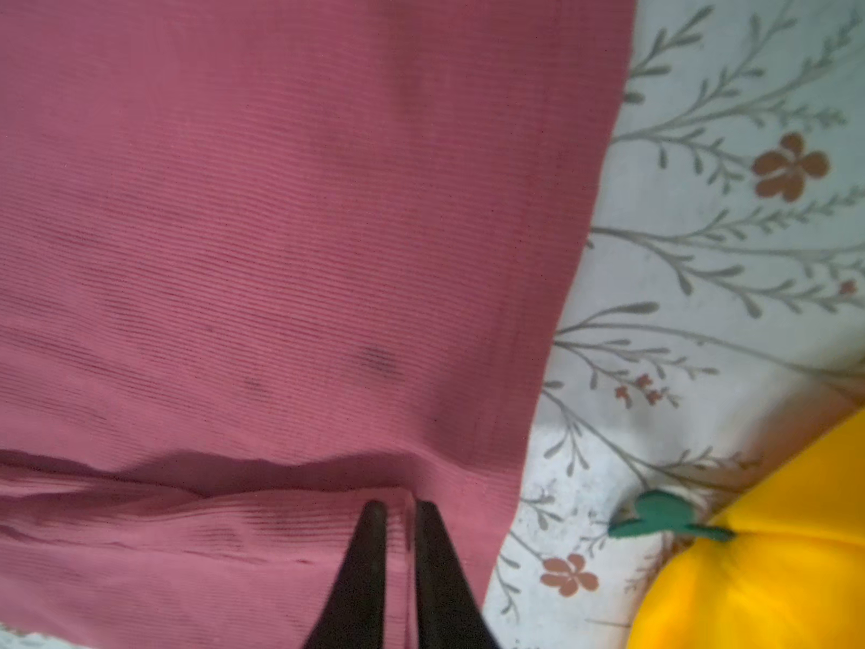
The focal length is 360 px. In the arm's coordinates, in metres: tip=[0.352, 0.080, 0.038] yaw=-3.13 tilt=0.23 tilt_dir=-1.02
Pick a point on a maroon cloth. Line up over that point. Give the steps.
Maroon cloth: pixel (237, 219)
Spot straight below the gripper: (411, 469)
Gap right in the picture ≈ -0.045 m
Gap up in the picture ≈ 0.073 m
Picture right, in the arm's axes = (cos(yaw), sin(yaw)) = (cos(-3.13), sin(-3.13)) = (-1.000, -0.012)
Picture up, in the arm's axes = (-sin(yaw), cos(yaw)) = (0.012, -1.000)
Move = gap right × picture right + gap up × picture up = -0.045 × (-1.000, -0.012) + 0.073 × (0.012, -1.000) = (0.046, -0.072) m
Target = tip + move = (0.352, 0.080) + (0.046, -0.072) = (0.398, 0.008) m
Distance to move = √(0.046² + (-0.072)²) = 0.085 m
Lined up to begin with (within 0.02 m)? 0.085 ≥ 0.02, so no
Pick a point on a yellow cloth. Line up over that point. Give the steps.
Yellow cloth: pixel (813, 580)
Spot straight below the gripper: (411, 469)
Gap right in the picture ≈ 0.098 m
Gap up in the picture ≈ -0.004 m
Picture right, in the arm's axes = (cos(yaw), sin(yaw)) = (cos(-3.13), sin(-3.13)) = (-1.000, -0.012)
Picture up, in the arm's axes = (-sin(yaw), cos(yaw)) = (0.012, -1.000)
Move = gap right × picture right + gap up × picture up = 0.098 × (-1.000, -0.012) + (-0.004) × (0.012, -1.000) = (-0.098, 0.003) m
Target = tip + move = (0.352, 0.080) + (-0.098, 0.003) = (0.254, 0.083) m
Distance to move = √((-0.098)² + 0.003²) = 0.098 m
Lined up to begin with (within 0.02 m)? 0.098 ≥ 0.02, so no
